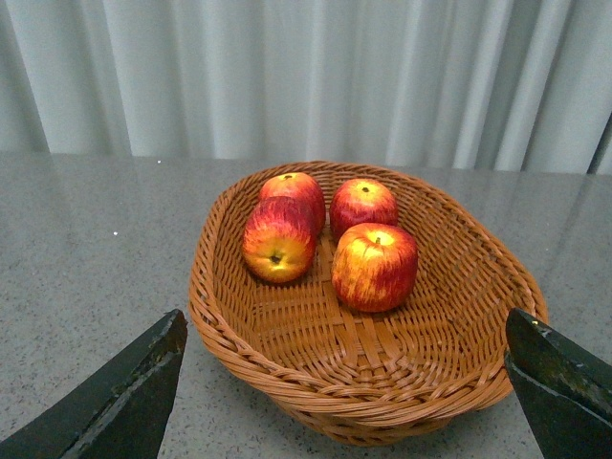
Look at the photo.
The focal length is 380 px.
**Question:** The spot at (231, 336) is how far from the camera, in cm? Digits only.
**Answer:** 20.7

**Question:** Estimate depth: the spot at (540, 431). (Unit: cm) Digits only.
**Answer:** 8.5

**Question:** Please determine how far apart the spot at (231, 336) and the spot at (150, 340) are. (Unit: cm) Digits only.
**Answer:** 12.9

**Question:** is the camera less than 4 cm away from the spot at (150, 340)
**Answer:** No

**Question:** How far apart, point to point, are the spot at (462, 139) and the spot at (103, 445), in cm? Digits only.
**Answer:** 69.9

**Question:** Measure how far the spot at (478, 205) and the spot at (540, 431) are from each other. (Unit: cm) Digits only.
**Answer:** 50.2

**Question:** For the spot at (399, 126) and the spot at (478, 205), how much farther from the camera is the first, in cm? Digits only.
**Answer:** 10.7

**Question:** The spot at (462, 139) or the spot at (103, 445), farther from camera?
**Answer:** spot at (462, 139)

